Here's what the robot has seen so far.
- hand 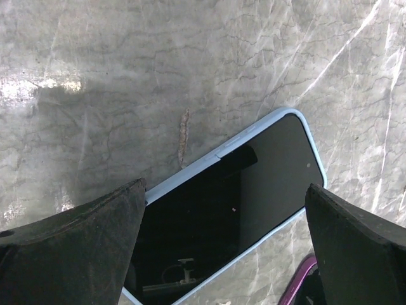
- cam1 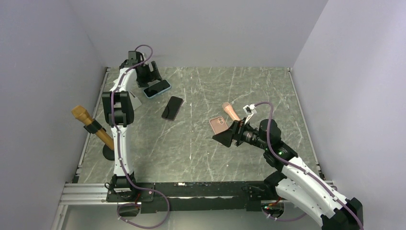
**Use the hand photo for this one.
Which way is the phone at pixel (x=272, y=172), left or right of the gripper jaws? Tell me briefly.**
Relative to my fingers, the phone at pixel (x=272, y=172) is on my right.

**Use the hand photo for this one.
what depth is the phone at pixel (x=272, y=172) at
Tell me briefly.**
The phone at pixel (x=272, y=172) sits 181 mm from the camera.

